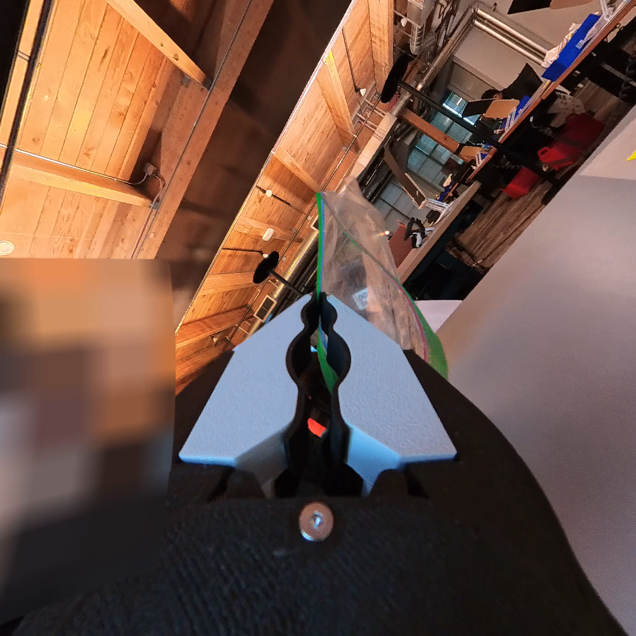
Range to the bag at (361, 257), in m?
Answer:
Approximately 0.161 m.
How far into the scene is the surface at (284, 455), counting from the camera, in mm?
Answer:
Approximately 72 mm.
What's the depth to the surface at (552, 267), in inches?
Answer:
Approximately 14.8 in.
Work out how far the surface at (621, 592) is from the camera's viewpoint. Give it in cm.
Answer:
Approximately 12.9 cm.
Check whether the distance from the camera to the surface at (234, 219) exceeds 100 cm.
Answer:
Yes.
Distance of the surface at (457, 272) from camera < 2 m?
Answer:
Yes.
